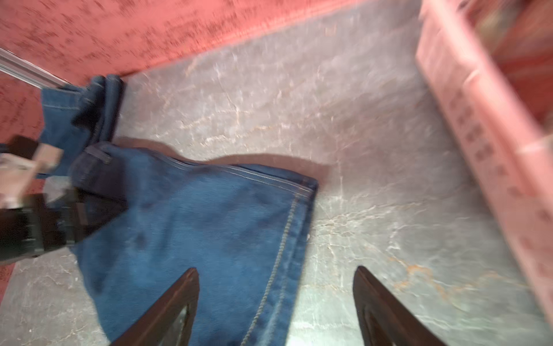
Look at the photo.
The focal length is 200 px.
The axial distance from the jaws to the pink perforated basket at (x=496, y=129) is 2 inches.
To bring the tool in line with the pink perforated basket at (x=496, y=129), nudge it right.
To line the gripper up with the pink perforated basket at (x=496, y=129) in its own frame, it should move 5 inches to the right and 2 inches up.
